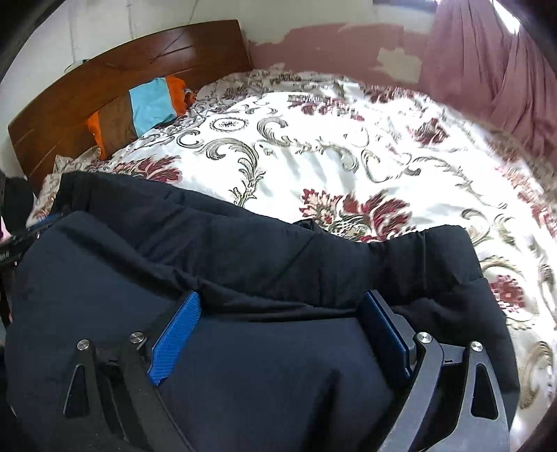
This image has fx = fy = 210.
1. What's the distance from my viewpoint to the spot at column 439, row 293? I need it in centimeters. Answer in a sentence.
The spot at column 439, row 293 appears at a camera distance of 9.6 cm.
2. Need depth of the spot at column 254, row 62 from the camera. I need it in centimeters. Answer in a sentence.
By my estimate, the spot at column 254, row 62 is 109.7 cm from the camera.
3. i need the depth for the spot at column 264, row 181
I need it in centimeters. Answer in a sentence.
The distance between the lens and the spot at column 264, row 181 is 25.6 cm.
4. Looking at this photo, what's the depth of the spot at column 365, row 219? I need it in centimeters. Answer in a sentence.
Seen from the camera, the spot at column 365, row 219 lies at a depth of 23.3 cm.
